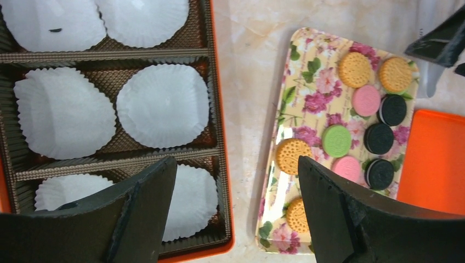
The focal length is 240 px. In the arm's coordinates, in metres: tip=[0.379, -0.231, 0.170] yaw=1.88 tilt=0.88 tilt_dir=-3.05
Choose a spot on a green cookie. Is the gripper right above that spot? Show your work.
Green cookie: pixel (336, 138)
Spot straight below the gripper: (211, 148)
Gap right in the image ≈ 0.176 m
Gap up in the image ≈ 0.009 m
Image right, in the arm's axes = (cos(yaw), sin(yaw)) = (cos(1.88), sin(1.88)) = (-0.304, 0.953)
Image up, in the arm's axes = (-sin(yaw), cos(yaw)) = (-0.953, -0.304)
Move = gap right × image right + gap up × image up = 0.176 × (-0.304, 0.953) + 0.009 × (-0.953, -0.304) = (-0.062, 0.165) m
Goal = tip + move = (0.379, -0.231) + (-0.062, 0.165) = (0.317, -0.066) m
Distance to move = √((-0.062)² + 0.165²) = 0.176 m
Lined up (within 0.02 m)? 0.176 ≥ 0.02, so no
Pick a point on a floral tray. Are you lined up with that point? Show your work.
Floral tray: pixel (315, 104)
Spot straight below the gripper: (211, 148)
Gap right in the image ≈ 0.148 m
Gap up in the image ≈ 0.056 m
Image right, in the arm's axes = (cos(yaw), sin(yaw)) = (cos(1.88), sin(1.88)) = (-0.304, 0.953)
Image up, in the arm's axes = (-sin(yaw), cos(yaw)) = (-0.953, -0.304)
Move = gap right × image right + gap up × image up = 0.148 × (-0.304, 0.953) + 0.056 × (-0.953, -0.304) = (-0.098, 0.124) m
Goal = tip + move = (0.379, -0.231) + (-0.098, 0.124) = (0.281, -0.107) m
Distance to move = √((-0.098)² + 0.124²) = 0.158 m
Lined up (within 0.02 m)? 0.158 ≥ 0.02, so no
